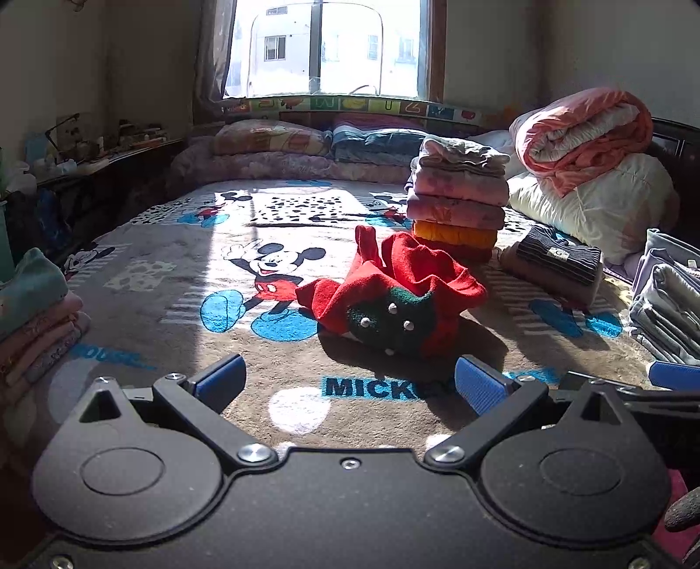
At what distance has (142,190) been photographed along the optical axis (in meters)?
1.564

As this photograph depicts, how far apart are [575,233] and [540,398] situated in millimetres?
1032

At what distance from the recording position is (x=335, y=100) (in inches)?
66.51

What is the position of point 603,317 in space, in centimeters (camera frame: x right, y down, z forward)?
(52.2, 7.5, 52.7)

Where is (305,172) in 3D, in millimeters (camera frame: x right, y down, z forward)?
(-212, -503, 1434)

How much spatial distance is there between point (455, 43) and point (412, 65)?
0.319m

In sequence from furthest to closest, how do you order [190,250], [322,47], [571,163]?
[322,47] → [571,163] → [190,250]

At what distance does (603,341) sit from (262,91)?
2071 millimetres

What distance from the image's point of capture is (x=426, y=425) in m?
0.345

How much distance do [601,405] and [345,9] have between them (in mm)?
2246

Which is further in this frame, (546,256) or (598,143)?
(598,143)

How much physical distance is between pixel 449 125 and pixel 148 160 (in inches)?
70.80

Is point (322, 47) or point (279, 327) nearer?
point (279, 327)

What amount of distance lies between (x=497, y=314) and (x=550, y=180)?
30.54 inches

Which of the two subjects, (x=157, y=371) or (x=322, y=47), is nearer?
(x=157, y=371)

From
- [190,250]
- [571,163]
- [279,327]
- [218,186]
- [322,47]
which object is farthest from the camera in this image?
[322,47]

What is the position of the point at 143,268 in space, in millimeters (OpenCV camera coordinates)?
(-477, -32, 641)

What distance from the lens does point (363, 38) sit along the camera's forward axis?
1609mm

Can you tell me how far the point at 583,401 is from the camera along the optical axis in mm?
72

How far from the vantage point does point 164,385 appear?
0.086 metres

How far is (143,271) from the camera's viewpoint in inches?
24.67

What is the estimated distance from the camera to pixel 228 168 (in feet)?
4.724

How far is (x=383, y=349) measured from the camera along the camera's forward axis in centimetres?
45.4
